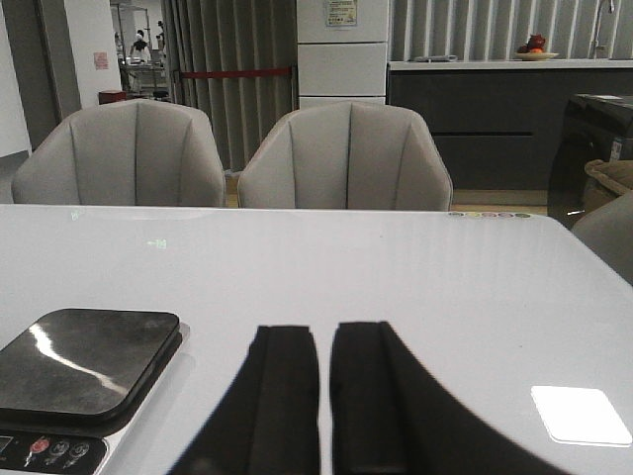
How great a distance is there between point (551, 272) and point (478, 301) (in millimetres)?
140

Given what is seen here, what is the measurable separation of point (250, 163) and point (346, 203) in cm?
25.2

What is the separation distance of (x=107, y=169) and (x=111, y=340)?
884mm

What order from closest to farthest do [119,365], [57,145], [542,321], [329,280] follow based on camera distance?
[119,365]
[542,321]
[329,280]
[57,145]

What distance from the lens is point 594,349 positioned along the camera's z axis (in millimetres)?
471

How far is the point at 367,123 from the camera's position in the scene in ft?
3.816

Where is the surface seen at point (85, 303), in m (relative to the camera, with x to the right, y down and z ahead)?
(-0.268, 0.091, 0.577)

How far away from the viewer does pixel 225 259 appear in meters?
0.691

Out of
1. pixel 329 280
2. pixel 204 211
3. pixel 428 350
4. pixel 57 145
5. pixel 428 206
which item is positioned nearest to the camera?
pixel 428 350

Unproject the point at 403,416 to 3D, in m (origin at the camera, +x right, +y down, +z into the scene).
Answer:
(0.016, 0.034, 0.089)

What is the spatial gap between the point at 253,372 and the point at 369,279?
20.77 inches

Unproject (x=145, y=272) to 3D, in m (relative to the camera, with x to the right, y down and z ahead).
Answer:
(-0.224, 0.062, 0.652)

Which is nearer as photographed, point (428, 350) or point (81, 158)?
point (428, 350)

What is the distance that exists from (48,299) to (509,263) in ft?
1.924

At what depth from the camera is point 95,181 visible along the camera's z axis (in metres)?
1.205

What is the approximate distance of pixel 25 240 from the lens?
30.37 inches

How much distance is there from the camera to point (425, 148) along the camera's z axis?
106.9 centimetres

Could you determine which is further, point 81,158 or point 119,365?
point 81,158

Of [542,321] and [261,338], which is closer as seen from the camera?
[261,338]

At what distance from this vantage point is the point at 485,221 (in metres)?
0.824

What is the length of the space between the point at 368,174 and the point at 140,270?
64.4 cm

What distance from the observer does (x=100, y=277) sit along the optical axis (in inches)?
25.25

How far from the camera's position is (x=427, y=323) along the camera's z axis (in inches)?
20.53
